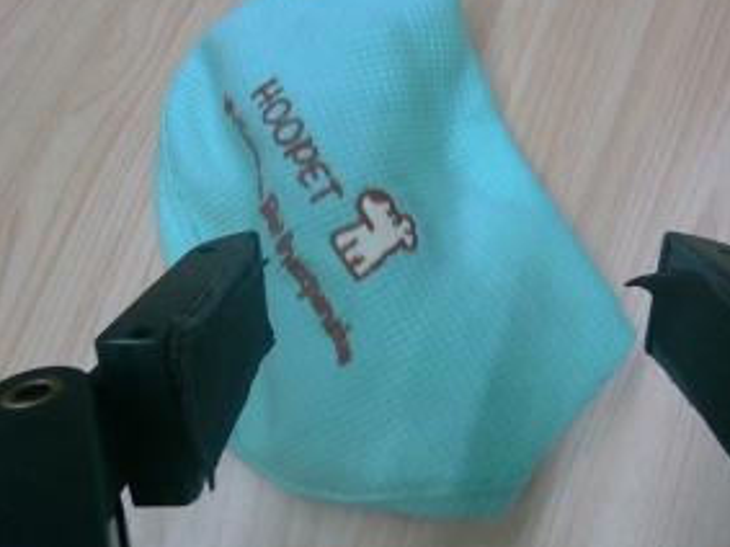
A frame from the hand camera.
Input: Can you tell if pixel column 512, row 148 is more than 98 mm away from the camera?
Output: yes
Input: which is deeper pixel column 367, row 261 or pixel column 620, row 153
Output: pixel column 620, row 153
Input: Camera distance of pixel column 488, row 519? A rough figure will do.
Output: 161 mm
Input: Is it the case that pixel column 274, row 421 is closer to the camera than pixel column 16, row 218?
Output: yes
